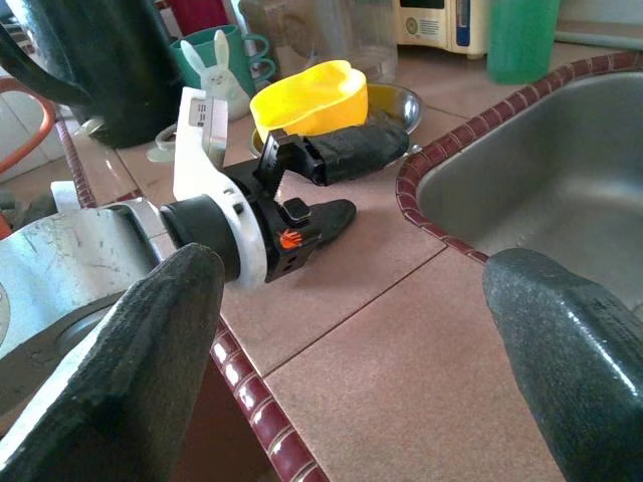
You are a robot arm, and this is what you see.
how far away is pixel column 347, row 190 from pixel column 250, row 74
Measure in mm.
244 millimeters
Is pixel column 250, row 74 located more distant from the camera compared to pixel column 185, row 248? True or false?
true
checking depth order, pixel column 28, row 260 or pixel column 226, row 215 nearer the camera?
pixel column 28, row 260
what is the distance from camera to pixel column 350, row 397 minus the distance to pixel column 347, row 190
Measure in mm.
-133 millimeters
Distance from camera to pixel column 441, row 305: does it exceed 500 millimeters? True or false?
false
